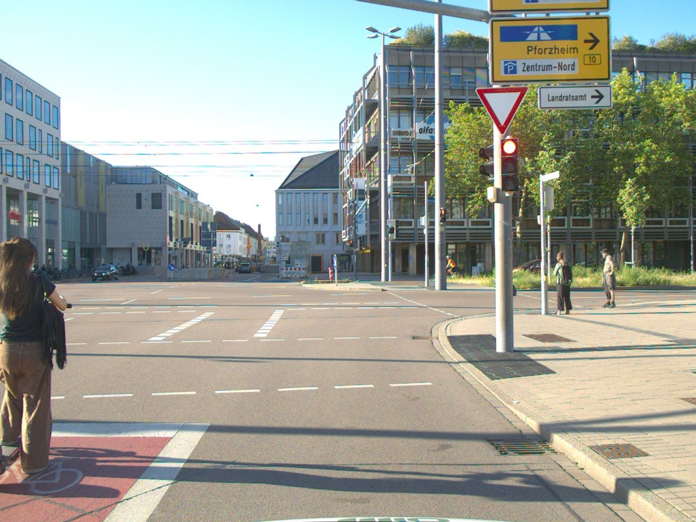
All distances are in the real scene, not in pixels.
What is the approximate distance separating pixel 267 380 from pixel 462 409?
266 centimetres

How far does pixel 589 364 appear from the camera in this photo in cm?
954

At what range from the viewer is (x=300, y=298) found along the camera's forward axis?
24943 mm

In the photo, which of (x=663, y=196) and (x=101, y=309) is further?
(x=663, y=196)

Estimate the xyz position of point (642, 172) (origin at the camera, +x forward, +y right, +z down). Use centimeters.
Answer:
(6121, 2580, -738)

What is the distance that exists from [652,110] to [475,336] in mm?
52392

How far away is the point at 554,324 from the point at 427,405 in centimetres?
859

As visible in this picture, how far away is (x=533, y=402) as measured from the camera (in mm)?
7317

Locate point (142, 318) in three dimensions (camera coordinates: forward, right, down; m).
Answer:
(17.79, -5.20, 1.39)

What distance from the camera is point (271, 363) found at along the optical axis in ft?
33.3

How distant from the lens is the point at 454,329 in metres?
14.8

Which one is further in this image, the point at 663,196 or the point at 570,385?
the point at 663,196

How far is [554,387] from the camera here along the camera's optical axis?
803 cm

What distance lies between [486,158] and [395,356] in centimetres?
5119

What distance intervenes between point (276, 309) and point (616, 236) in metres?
55.6

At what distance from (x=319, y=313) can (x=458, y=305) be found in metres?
5.13

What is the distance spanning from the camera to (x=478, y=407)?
7286mm

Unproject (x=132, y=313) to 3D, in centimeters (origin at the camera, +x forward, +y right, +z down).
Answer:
(1918, -585, 136)

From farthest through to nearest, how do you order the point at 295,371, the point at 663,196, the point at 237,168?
the point at 663,196 → the point at 237,168 → the point at 295,371

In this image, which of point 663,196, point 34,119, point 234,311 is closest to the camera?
point 234,311

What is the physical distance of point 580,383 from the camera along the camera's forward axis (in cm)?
828

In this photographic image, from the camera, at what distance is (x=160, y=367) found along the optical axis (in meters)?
9.72

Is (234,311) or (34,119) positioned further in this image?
(34,119)
